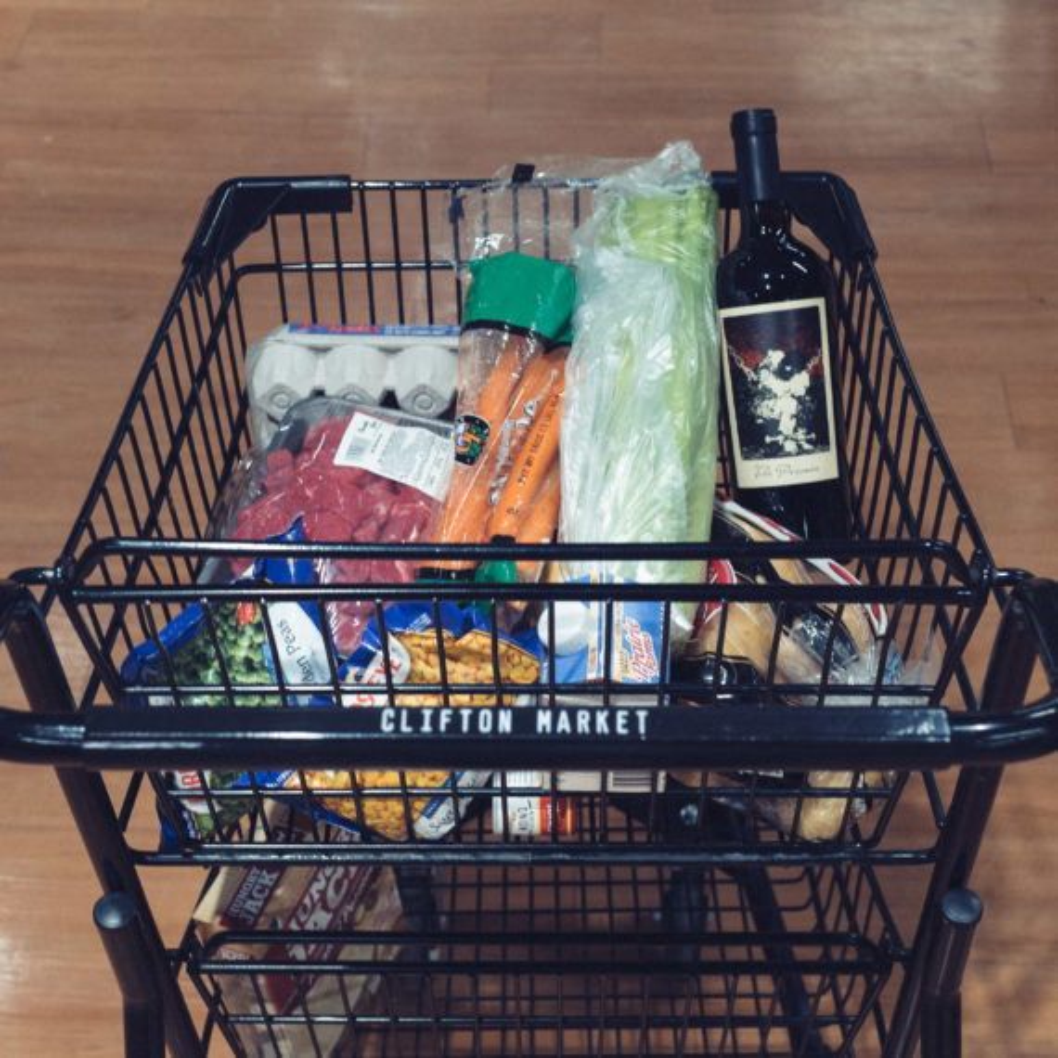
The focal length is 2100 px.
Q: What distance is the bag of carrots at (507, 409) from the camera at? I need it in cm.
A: 130.5 cm
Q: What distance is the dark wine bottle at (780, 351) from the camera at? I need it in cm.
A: 125.2 cm
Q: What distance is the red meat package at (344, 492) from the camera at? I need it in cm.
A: 130.3 cm
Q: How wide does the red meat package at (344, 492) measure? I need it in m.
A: 0.163 m
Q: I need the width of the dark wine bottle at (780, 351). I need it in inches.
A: 2.6 in
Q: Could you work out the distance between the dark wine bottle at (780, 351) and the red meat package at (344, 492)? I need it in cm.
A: 28.2 cm
